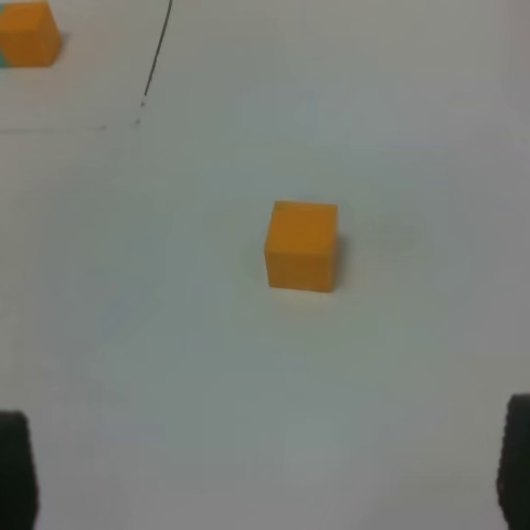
### How wide must the gripper open to fit around the orange block at (x=300, y=242)?
Options: 41 mm | 85 mm
41 mm

### I'd like the distance from the camera to the orange block at (x=300, y=242).
Options: 673 mm | 396 mm
396 mm

